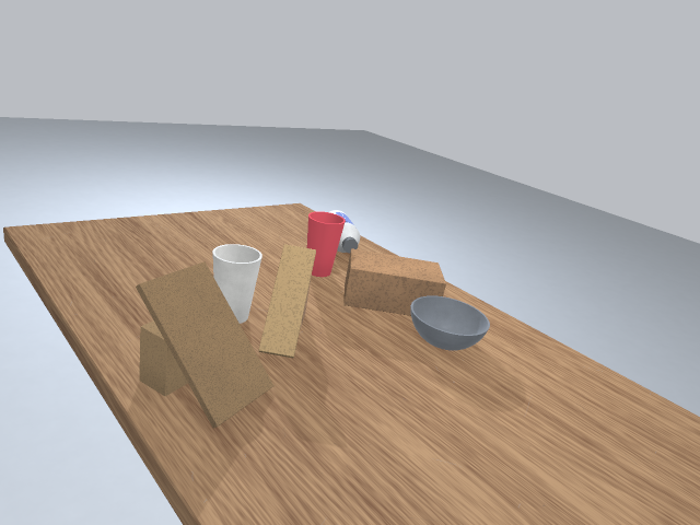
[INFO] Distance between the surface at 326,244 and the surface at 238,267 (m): 0.247
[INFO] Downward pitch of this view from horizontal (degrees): 22
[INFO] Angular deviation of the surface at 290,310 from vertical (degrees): 47
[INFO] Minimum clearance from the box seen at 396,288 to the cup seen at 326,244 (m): 0.031
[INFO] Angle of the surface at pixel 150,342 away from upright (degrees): 0
